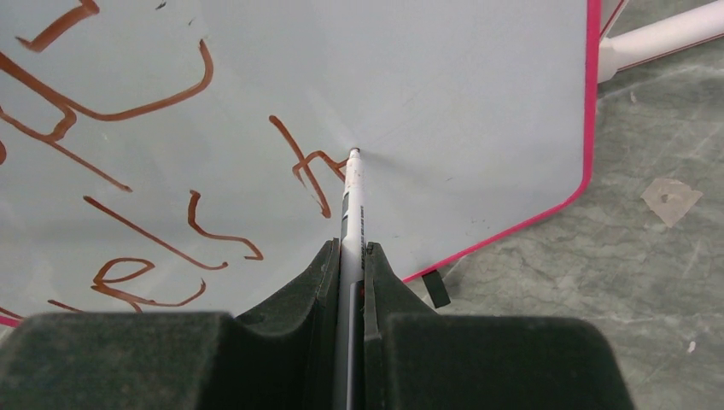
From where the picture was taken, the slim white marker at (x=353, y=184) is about 16.3 centimetres away.
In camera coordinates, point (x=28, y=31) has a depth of 11.6 centimetres.
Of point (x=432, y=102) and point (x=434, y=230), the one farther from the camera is point (x=434, y=230).
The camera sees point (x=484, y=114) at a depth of 18.5 centimetres.
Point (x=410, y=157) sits 19.4 centimetres from the camera.
